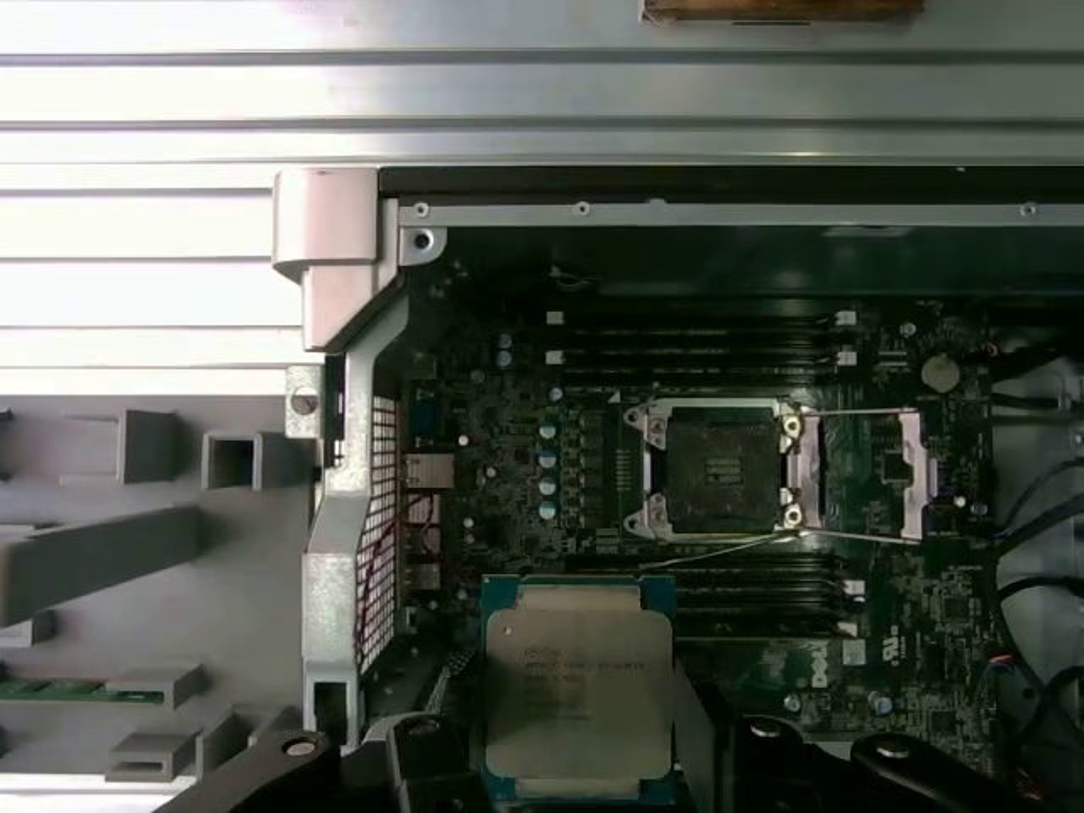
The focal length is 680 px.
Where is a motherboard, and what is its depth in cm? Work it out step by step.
Location: (788, 458)
Edge pixels: (411, 523), (988, 536)
Size in pixels = √((988 - 411)² + (536 - 523)²) = 577 px
Physical size ≈ 29.8 cm
Distance from the camera = focal length × physical size / size in pixels = 680 × 29.8 / 577 = 35.1 cm
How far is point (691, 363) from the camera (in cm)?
35.2
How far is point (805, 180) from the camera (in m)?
0.20
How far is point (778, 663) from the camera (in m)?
0.35
